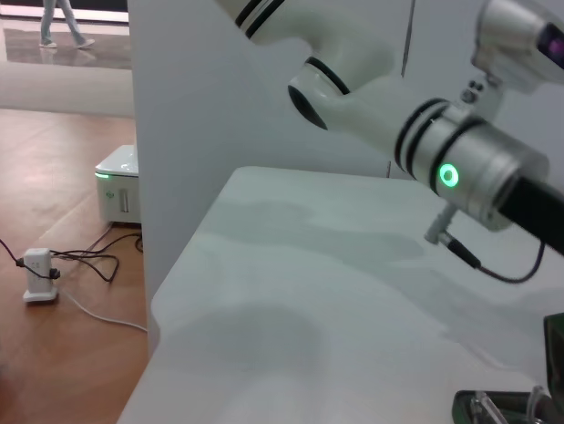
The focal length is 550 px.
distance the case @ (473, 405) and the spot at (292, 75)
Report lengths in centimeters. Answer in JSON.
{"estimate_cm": 52.6}
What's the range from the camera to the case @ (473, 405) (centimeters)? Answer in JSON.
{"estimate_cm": 34.7}
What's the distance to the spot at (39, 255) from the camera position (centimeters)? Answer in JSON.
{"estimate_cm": 171.2}
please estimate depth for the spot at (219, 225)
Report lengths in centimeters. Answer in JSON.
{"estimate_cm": 60.4}
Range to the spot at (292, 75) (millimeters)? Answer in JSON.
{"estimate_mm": 759}
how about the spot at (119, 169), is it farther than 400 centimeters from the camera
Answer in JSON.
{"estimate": false}
